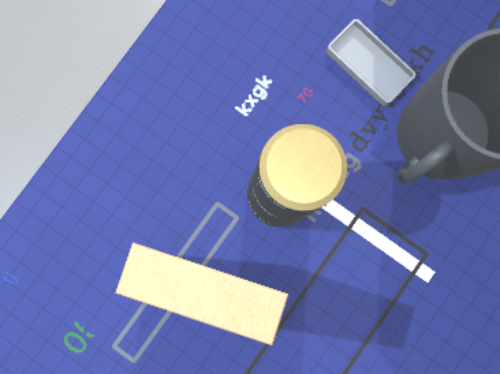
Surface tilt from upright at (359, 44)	90°
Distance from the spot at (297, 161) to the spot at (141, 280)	11.6 centimeters
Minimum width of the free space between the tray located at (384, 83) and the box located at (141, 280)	18.0 centimeters
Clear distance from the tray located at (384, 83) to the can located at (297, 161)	8.7 centimeters
